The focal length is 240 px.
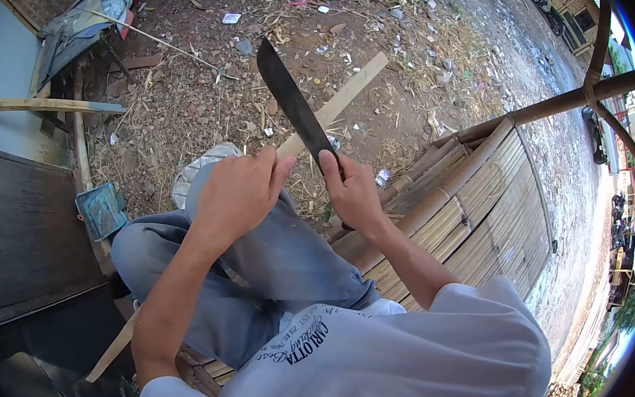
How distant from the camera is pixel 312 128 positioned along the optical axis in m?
0.27

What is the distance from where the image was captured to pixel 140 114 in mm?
1047

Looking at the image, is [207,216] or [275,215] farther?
[275,215]

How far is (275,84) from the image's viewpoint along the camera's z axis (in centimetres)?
23.8

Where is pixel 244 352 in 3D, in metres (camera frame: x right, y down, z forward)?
(-0.114, 0.254, 0.312)

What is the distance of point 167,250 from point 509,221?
40.80 inches

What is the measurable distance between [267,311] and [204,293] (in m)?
0.14

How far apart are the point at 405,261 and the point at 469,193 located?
500mm

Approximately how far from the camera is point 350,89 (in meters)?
0.30

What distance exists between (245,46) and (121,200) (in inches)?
47.24

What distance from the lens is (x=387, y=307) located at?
42.6 cm

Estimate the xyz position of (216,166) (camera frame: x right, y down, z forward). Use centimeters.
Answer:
(-11.2, -3.5, 24.4)

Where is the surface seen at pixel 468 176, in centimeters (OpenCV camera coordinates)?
(49.7, -6.6, 65.8)

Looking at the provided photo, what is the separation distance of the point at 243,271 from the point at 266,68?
0.26 metres

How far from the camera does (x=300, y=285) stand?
316 mm

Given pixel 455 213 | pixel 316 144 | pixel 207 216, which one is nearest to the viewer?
pixel 207 216

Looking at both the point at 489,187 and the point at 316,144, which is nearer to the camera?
the point at 316,144

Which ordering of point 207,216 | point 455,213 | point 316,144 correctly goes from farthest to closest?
point 455,213 → point 316,144 → point 207,216

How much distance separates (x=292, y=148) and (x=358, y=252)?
0.37m

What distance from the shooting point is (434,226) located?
0.62 m

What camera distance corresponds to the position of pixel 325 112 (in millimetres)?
287

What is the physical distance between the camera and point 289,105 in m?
0.26
